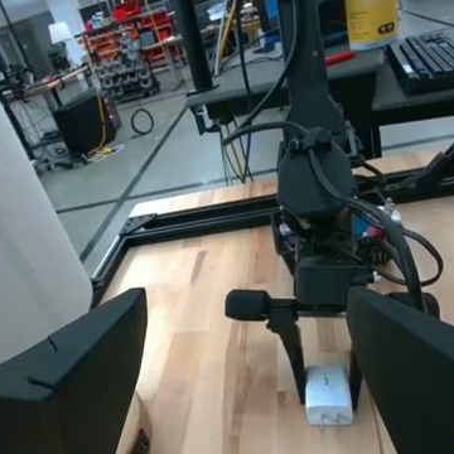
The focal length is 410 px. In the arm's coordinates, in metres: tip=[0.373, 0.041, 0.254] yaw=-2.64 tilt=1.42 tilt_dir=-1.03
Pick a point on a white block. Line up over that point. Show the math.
White block: at (328, 394)
Where the gripper would land: below the image
Error right in the image ~ 0.025 m
Error up in the image ~ 0.154 m
Image right, in the arm's axes = (cos(yaw), sin(yaw)) = (cos(-2.64), sin(-2.64)) = (-0.877, -0.481)
Image up, in the arm's axes = (-sin(yaw), cos(yaw)) = (0.481, -0.877)
Move = error right * image right + error up * image up = 0.025 * (-0.877, -0.481) + 0.154 * (0.481, -0.877) = (0.052, -0.147) m
Goal = tip + move = (0.373, 0.041) + (0.052, -0.147) = (0.425, -0.106) m
Distance to move = sqrt(0.052**2 + (-0.147)**2) = 0.156 m
Lined up already (within 0.02 m)? 0.156 >= 0.02, so no
